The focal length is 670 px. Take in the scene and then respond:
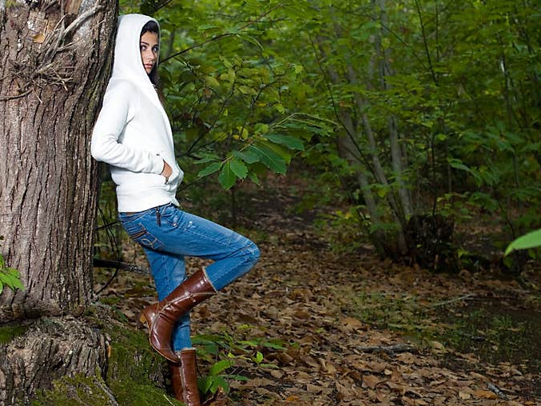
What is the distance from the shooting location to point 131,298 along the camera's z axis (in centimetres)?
559

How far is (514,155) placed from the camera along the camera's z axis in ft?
25.9

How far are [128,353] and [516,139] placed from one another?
512 centimetres

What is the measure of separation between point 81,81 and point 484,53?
5586mm

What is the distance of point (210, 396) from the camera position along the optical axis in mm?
3421

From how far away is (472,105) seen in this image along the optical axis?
27.4 feet

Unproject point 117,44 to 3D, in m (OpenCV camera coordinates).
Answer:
(-0.71, -0.74, 3.17)

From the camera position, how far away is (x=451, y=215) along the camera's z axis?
8.18m

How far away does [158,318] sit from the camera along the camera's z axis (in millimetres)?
3254

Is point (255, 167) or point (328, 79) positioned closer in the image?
point (255, 167)

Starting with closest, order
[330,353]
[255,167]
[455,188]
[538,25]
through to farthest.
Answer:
1. [255,167]
2. [330,353]
3. [538,25]
4. [455,188]

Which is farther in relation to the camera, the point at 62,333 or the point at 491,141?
the point at 491,141

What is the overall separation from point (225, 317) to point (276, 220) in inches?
237

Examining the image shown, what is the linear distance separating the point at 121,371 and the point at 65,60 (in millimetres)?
1391

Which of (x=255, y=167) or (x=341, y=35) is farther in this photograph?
(x=341, y=35)

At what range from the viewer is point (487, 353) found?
215 inches

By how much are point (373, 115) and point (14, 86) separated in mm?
5563

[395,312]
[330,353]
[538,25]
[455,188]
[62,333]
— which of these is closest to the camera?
[62,333]

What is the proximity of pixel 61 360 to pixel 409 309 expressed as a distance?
14.4 feet

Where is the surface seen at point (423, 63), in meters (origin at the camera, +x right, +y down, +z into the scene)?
(1.83, -1.66, 8.03)

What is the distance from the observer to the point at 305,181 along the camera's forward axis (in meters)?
14.1

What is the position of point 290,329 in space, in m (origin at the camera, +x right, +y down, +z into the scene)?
(0.16, 1.03, 5.47)

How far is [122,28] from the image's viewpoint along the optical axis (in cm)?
318
